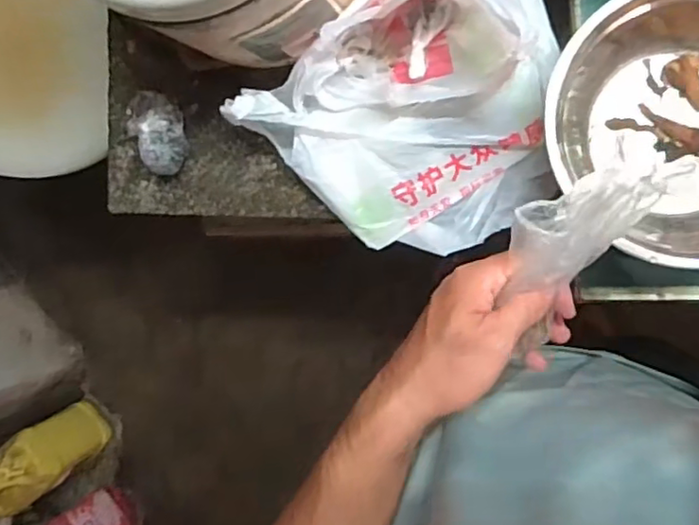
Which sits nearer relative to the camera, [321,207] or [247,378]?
[321,207]

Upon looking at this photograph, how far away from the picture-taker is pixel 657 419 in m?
0.367

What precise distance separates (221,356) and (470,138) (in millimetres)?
1143

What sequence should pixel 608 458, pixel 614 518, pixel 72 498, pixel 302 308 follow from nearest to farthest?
1. pixel 614 518
2. pixel 608 458
3. pixel 302 308
4. pixel 72 498

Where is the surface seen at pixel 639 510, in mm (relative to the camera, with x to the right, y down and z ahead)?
(145, 122, 297)

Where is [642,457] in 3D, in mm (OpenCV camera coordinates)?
(165, 109, 333)

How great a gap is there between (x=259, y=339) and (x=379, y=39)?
109.0 cm

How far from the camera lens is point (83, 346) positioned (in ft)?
5.271

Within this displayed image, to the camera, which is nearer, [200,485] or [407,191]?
[407,191]

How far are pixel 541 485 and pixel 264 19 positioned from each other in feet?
1.270

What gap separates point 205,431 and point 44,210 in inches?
27.60

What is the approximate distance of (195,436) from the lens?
5.225ft

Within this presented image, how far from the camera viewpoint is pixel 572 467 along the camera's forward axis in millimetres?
331

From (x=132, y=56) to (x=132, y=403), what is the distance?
1151 millimetres

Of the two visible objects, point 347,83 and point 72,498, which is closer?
point 347,83

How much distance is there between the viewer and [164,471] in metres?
1.615

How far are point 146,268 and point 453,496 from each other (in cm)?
132.6

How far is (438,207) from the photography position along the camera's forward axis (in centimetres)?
59.5

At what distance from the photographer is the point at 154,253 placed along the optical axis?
59.89 inches

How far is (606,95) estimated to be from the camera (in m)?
0.536

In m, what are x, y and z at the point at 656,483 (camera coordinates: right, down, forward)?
(0.162, 0.116, 0.313)

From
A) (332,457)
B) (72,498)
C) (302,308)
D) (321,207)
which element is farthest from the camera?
(72,498)

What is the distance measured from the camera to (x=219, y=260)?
150.7 centimetres
